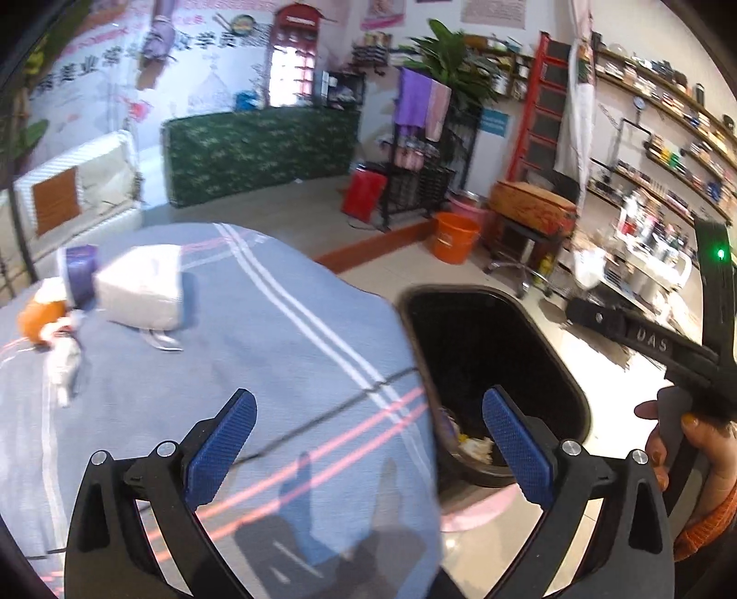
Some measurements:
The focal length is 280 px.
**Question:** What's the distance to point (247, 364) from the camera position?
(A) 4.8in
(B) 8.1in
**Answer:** B

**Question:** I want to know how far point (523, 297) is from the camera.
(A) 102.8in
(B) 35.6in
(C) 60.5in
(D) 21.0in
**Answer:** C

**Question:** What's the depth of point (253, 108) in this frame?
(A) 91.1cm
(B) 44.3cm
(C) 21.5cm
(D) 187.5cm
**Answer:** D

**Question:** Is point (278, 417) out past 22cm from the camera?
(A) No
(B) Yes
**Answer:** A

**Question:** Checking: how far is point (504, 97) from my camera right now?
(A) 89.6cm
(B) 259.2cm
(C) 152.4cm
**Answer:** C

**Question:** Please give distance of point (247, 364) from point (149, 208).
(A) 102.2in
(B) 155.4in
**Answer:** A

